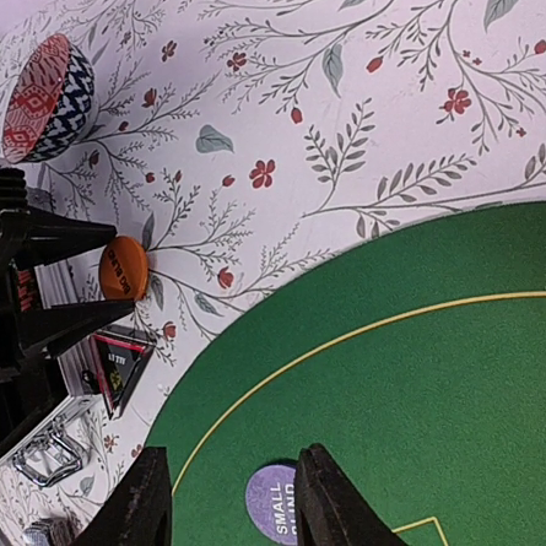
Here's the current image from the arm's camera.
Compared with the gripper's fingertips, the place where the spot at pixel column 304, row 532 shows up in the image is lower.
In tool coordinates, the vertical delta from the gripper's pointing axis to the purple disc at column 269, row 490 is 10.3 cm down.
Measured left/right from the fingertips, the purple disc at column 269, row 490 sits 2.1 cm to the right.
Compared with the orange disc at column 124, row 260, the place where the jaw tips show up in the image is lower.
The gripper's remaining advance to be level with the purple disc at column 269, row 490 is 5.6 cm.
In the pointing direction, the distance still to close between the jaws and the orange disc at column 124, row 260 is 18.0 cm.
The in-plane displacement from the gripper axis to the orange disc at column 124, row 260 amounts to 6.8 cm to the left and 3.5 cm down.
